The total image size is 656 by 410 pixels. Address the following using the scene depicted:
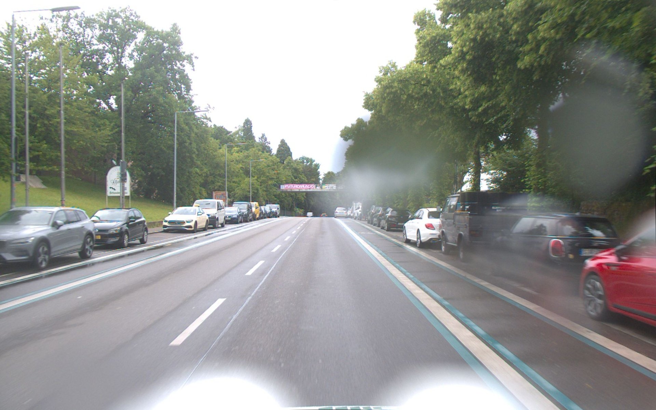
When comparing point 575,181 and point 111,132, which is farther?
point 111,132

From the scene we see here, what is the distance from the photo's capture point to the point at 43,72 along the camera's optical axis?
42364 millimetres

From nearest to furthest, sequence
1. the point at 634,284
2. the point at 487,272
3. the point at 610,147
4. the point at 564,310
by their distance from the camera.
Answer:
the point at 634,284 → the point at 564,310 → the point at 487,272 → the point at 610,147

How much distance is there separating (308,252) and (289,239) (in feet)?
21.0

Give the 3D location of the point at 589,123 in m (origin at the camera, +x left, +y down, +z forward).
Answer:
(-11.42, -3.32, 24.61)

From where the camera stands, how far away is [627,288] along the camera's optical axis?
7.10 metres

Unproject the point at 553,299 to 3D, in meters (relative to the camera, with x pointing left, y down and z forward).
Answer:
(-3.66, 1.54, 9.17)

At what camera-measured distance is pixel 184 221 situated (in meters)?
31.6

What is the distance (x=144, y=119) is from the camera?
56599 millimetres

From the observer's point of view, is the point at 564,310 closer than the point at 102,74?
Yes

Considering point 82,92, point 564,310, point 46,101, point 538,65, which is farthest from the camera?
point 82,92

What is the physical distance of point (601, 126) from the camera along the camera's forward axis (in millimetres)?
24852

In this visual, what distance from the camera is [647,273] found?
21.8ft

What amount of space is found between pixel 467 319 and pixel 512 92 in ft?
47.3

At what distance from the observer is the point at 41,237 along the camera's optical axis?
44.7 feet

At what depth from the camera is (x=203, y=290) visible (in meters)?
9.74

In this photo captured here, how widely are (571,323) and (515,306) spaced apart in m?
1.27

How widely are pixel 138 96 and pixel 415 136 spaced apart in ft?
111

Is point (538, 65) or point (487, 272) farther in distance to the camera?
point (538, 65)

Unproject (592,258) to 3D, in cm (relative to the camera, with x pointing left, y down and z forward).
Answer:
(-383, 80, 816)

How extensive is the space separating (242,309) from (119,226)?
46.3ft

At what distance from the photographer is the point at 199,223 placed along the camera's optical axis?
33173 mm

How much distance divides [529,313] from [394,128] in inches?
1380
